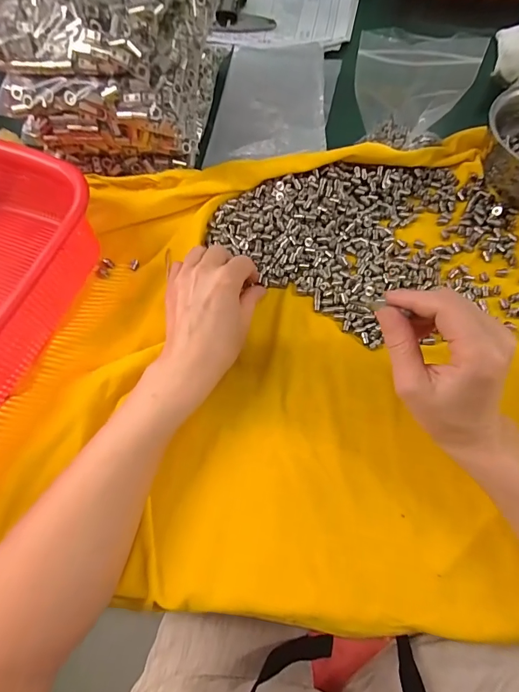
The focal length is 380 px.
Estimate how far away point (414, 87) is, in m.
0.325
